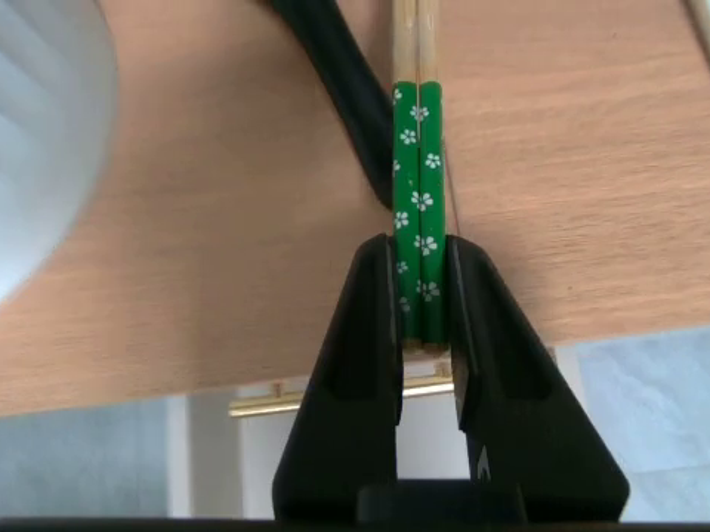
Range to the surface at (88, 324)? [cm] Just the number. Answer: 18.5
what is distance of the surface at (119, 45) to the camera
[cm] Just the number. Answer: 20.2
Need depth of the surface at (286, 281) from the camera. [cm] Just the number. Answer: 18.3
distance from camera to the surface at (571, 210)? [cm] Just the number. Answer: 18.2
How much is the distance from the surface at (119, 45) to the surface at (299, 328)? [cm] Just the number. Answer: 13.8
